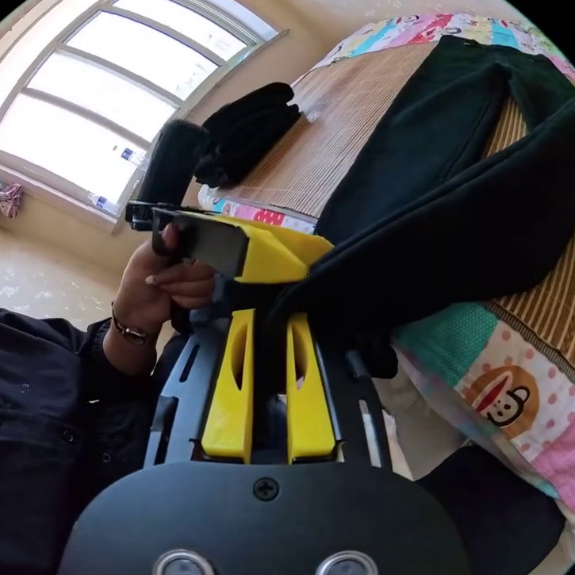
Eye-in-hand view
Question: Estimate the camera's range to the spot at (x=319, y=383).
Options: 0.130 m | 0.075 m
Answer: 0.075 m

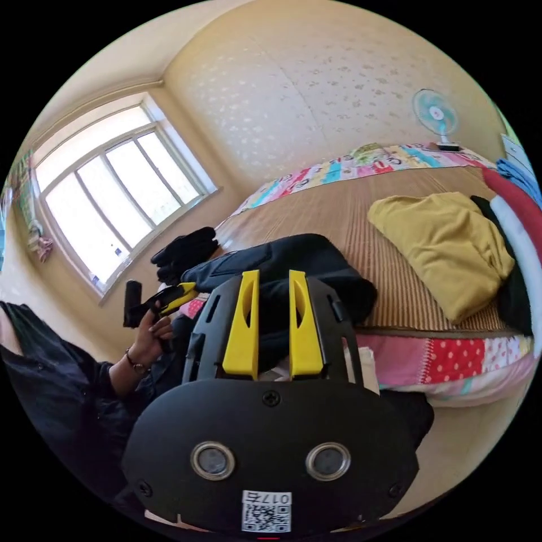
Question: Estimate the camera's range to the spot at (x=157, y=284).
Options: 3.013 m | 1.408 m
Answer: 1.408 m

